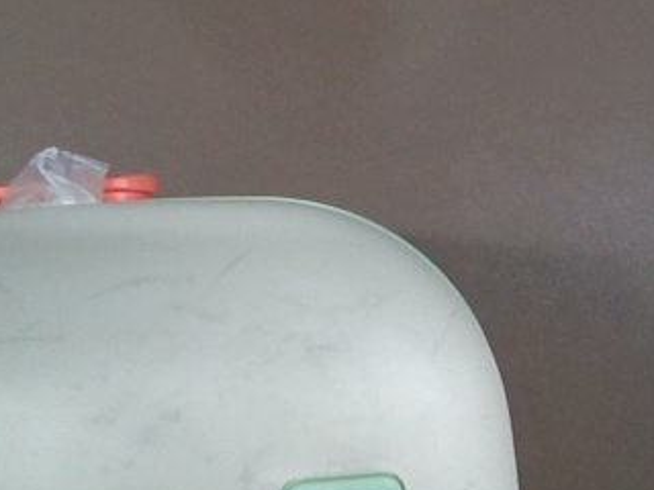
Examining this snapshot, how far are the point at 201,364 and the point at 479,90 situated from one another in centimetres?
22.1

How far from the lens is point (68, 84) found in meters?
0.357

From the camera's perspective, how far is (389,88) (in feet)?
1.135

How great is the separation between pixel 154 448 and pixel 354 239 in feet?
0.202

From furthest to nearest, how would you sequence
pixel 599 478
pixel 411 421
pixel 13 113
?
pixel 13 113, pixel 599 478, pixel 411 421

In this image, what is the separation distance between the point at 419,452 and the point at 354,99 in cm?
21.2

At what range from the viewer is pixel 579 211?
33.8cm

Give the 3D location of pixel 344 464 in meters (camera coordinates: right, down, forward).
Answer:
(0.004, 0.045, 0.162)

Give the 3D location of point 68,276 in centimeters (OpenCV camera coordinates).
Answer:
(-5.3, 0.7, 17.2)

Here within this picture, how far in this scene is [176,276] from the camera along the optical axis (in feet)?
0.561

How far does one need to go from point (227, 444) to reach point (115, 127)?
8.84 inches

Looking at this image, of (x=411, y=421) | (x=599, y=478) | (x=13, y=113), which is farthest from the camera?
(x=13, y=113)

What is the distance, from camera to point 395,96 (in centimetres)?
34.6

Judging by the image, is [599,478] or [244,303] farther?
[599,478]

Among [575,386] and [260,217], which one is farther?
[575,386]

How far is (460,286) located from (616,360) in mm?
77

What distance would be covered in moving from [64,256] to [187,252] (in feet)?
0.084

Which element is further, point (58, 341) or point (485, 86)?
point (485, 86)

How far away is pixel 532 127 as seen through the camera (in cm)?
34.1

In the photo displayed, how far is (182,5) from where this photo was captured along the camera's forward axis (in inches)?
13.92

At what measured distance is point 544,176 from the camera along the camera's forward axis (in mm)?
340

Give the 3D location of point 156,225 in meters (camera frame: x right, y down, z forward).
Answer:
(-0.037, -0.004, 0.181)

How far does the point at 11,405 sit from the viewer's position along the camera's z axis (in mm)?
166
